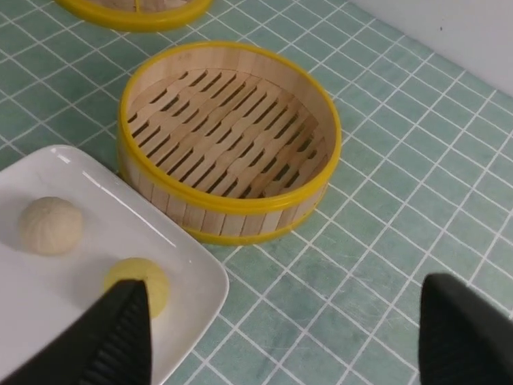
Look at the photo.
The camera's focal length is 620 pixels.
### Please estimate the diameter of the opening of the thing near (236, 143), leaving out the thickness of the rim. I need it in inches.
8.5 in.

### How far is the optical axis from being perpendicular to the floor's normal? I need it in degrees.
51 deg.

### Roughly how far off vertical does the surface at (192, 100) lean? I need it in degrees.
89 deg.

